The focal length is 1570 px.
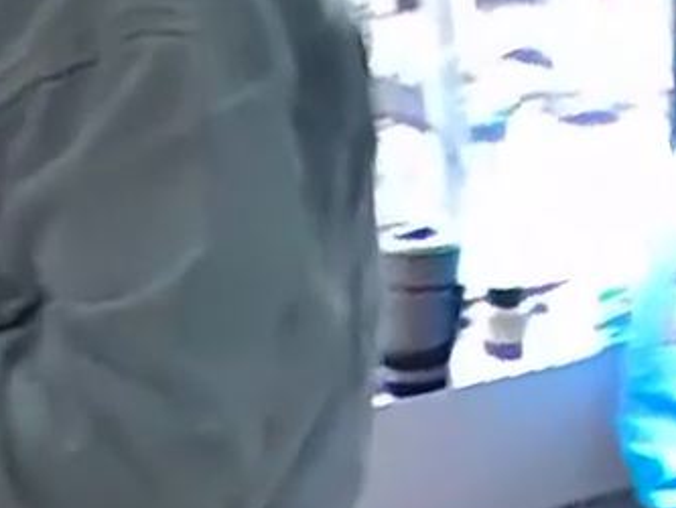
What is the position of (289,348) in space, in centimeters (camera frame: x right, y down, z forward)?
(-2.0, 3.9, 66.1)

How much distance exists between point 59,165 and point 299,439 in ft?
0.564

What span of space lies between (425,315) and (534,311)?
0.931 ft

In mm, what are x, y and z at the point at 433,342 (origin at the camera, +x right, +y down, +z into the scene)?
(130, 120, 2141)

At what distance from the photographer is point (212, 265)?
63.3 centimetres

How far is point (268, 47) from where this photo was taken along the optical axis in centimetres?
66.2

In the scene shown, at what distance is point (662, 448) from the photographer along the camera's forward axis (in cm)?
198.6

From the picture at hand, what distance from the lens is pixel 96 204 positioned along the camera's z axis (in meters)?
0.663

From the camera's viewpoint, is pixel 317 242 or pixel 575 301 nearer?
pixel 317 242

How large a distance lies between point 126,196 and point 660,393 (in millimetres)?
1467

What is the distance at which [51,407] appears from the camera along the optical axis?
0.638m

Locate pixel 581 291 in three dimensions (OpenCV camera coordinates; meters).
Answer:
(0.362, 0.057, 2.326)

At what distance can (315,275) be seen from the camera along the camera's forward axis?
2.271ft

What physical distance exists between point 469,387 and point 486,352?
66 mm

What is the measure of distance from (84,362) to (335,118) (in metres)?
0.155

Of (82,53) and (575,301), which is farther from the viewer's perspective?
(575,301)

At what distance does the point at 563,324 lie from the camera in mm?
2328

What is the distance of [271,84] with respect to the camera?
64.6 centimetres

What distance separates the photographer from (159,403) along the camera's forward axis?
626 mm

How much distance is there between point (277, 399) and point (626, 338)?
1.740 metres

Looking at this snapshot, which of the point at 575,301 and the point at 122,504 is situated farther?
the point at 575,301
